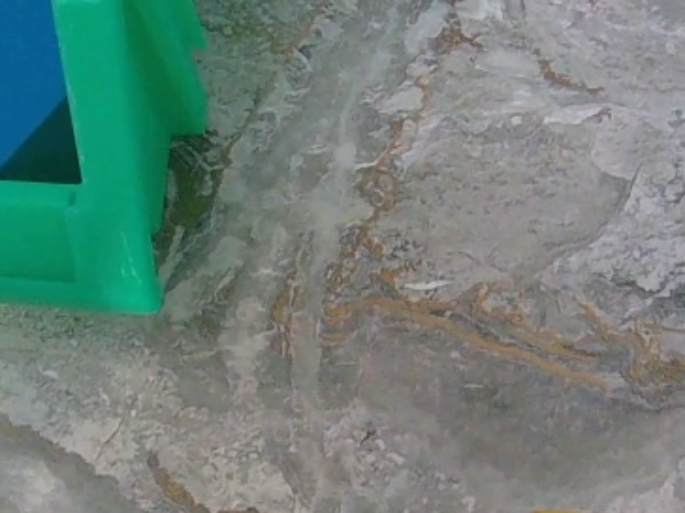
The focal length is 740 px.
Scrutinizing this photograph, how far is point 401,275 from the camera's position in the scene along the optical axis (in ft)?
0.588

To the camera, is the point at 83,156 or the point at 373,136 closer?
the point at 83,156

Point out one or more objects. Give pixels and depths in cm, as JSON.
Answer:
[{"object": "green container", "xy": [121, 106], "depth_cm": 12.5}]

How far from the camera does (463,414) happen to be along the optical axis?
0.169m

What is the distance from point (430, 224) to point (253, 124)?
5.3 cm

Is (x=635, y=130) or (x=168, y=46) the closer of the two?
(x=168, y=46)

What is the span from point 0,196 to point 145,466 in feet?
0.231

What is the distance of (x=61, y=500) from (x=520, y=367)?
0.111 meters

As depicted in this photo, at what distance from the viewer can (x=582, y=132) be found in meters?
0.188

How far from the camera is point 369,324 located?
17.6 centimetres

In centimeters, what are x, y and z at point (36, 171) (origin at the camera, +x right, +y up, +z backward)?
(-7.0, 1.9, -16.5)

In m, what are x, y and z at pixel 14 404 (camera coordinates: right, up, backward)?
(-0.080, -0.036, -0.174)

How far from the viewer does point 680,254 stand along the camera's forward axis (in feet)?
0.583

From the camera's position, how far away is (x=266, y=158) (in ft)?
0.624

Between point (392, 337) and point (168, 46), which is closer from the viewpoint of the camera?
point (168, 46)

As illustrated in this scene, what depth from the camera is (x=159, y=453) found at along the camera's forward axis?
16.9 cm

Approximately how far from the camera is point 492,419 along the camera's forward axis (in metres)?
0.168

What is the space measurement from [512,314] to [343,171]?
5.5cm
